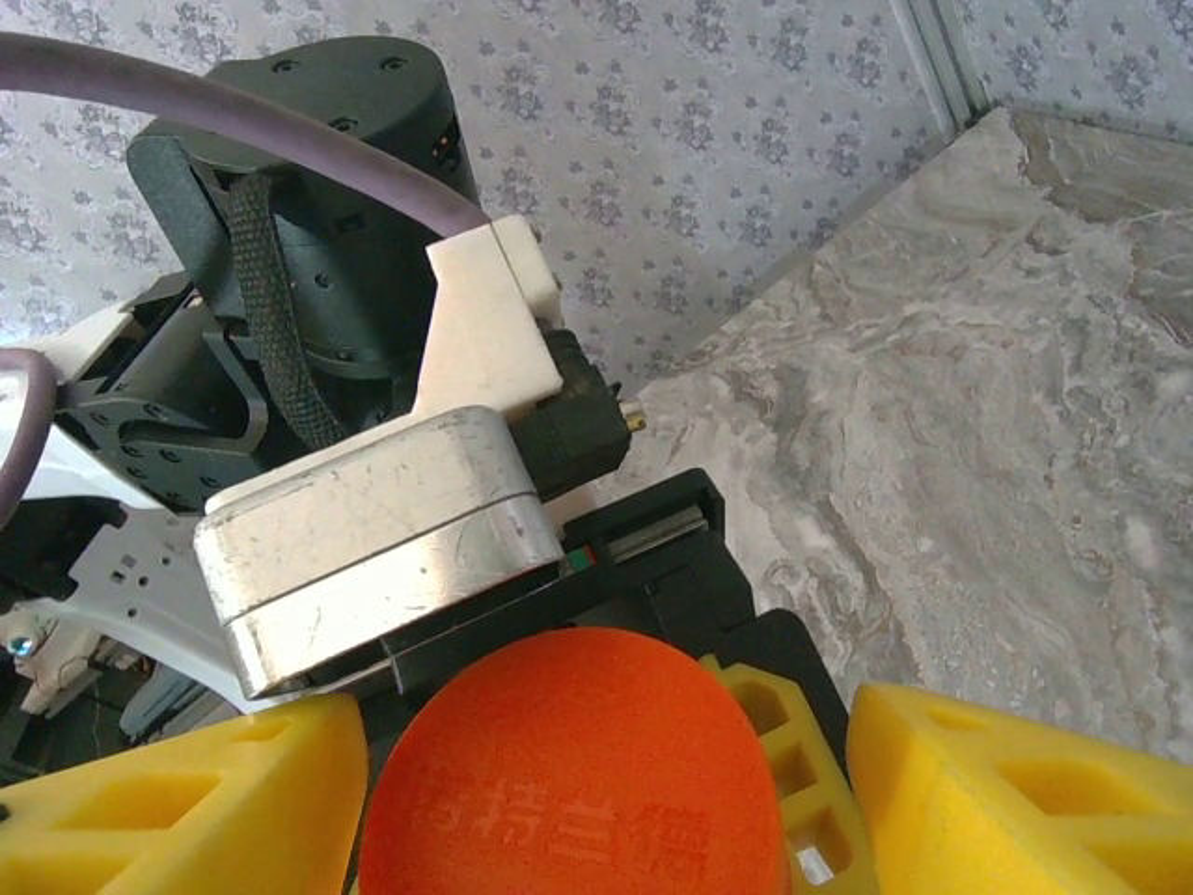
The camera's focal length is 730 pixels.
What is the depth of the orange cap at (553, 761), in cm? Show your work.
Real span ≈ 4.5 cm
Edge pixels: (388, 761), (765, 761)
Span in the image = 765 - 388 = 377 px
Depth = focal length × real span / span in the image = 730 × 4.5 / 377 = 8.7 cm
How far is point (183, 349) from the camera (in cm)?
20.3
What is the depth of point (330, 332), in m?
0.181
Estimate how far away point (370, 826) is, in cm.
8.3
